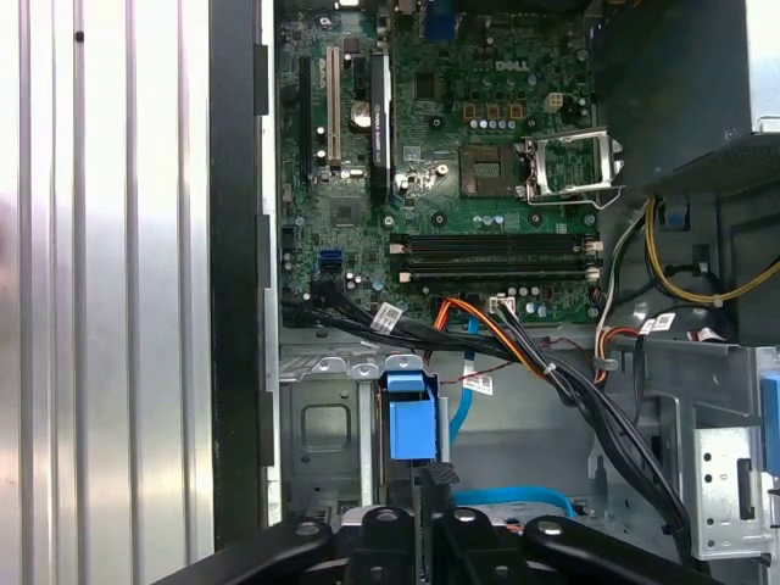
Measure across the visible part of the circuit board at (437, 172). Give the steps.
Real span ≈ 20.4 cm
Edge pixels: (435, 41), (439, 302)
Span in the image = √((439 − 435)² + (302 − 41)²) = 261 px
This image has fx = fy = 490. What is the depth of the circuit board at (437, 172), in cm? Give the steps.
Distance = focal length × real span ÷ span in the image = 490 × 20.4 ÷ 261 = 38.3 cm
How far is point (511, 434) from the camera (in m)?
0.38
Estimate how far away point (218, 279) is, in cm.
20.1
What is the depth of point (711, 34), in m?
0.26
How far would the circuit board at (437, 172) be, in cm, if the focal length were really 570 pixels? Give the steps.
Distance = focal length × real span ÷ span in the image = 570 × 20.4 ÷ 261 = 44.6 cm
